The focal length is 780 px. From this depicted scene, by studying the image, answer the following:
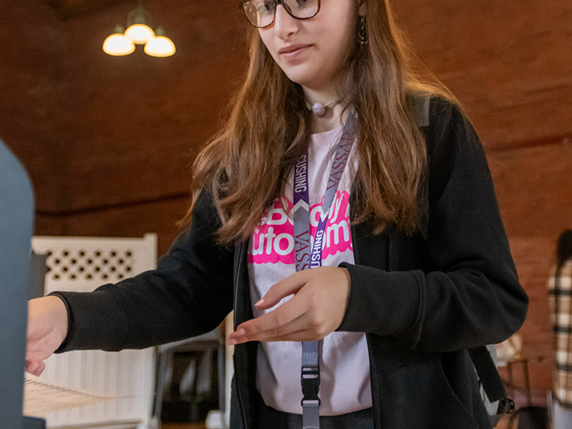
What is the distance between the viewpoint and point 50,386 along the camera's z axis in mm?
666

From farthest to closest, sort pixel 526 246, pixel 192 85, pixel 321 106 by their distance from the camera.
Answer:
pixel 192 85 > pixel 526 246 > pixel 321 106

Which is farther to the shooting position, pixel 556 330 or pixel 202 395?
pixel 202 395

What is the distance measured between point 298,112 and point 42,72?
1035cm

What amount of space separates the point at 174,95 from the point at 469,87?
3.84 meters

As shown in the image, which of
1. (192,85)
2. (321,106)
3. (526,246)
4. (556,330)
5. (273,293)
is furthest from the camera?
(192,85)

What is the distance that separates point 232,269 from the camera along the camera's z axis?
111 centimetres

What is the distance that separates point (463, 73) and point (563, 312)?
3.40 metres

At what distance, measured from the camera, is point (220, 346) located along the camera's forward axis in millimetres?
7782

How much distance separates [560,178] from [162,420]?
15.7 ft

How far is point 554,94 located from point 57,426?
517 centimetres

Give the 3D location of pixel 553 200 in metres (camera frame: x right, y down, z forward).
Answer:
(2.46, -0.13, 6.90)

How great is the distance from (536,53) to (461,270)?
6.76 m

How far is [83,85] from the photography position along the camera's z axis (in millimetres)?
10639

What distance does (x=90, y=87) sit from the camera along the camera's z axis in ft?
34.6

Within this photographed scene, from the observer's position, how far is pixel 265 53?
1136 mm

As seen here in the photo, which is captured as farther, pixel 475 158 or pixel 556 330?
pixel 556 330

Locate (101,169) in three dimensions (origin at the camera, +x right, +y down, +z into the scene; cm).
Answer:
(-230, -60, 1028)

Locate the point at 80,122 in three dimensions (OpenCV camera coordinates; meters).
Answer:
(-2.65, -1.24, 10.61)

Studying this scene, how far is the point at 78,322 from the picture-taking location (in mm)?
833

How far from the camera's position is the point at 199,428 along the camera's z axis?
26.2ft

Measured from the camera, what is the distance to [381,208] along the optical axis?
877 mm

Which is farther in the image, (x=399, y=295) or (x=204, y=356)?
(x=204, y=356)
